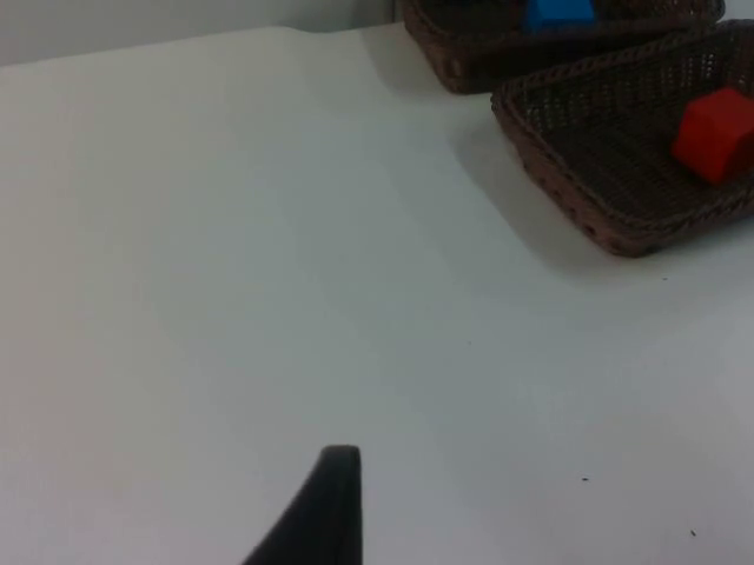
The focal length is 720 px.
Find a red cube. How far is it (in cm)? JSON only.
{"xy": [713, 144], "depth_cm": 56.2}
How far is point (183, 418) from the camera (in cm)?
44.3
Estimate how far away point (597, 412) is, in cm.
45.6
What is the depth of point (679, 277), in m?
0.534
